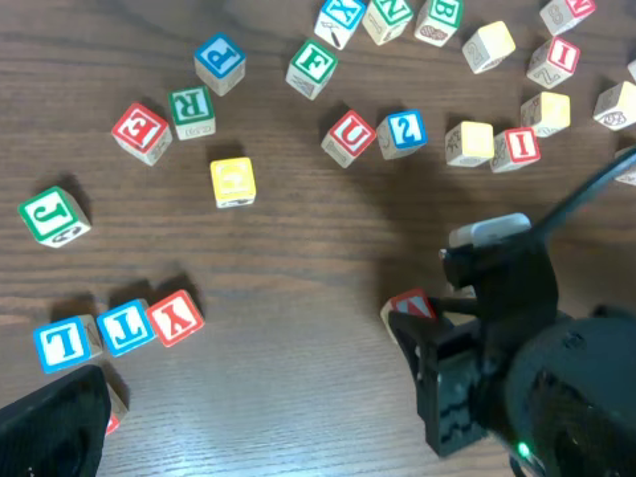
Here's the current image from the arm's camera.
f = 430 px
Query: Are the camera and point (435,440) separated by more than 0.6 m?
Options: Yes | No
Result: No
